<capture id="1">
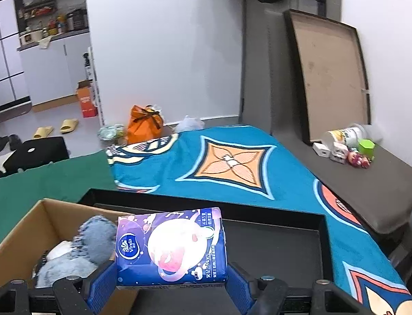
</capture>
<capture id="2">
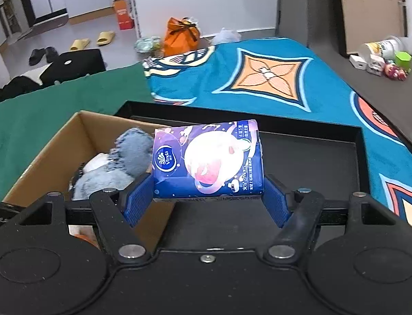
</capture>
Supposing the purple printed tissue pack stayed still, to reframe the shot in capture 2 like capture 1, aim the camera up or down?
up

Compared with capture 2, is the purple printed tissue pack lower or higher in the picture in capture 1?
lower

